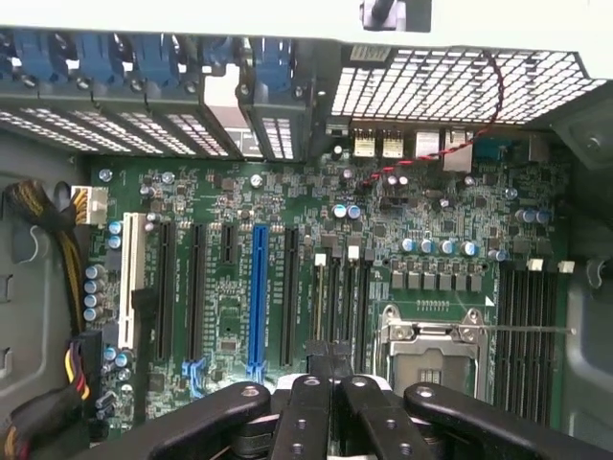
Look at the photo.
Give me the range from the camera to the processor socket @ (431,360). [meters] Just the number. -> 0.250
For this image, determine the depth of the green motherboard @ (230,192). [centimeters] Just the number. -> 25.2
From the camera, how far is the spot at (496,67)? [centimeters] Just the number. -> 13.4
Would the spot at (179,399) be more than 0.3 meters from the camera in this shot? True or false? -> false
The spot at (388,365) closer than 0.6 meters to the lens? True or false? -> true
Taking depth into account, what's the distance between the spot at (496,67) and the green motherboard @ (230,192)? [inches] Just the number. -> 6.7
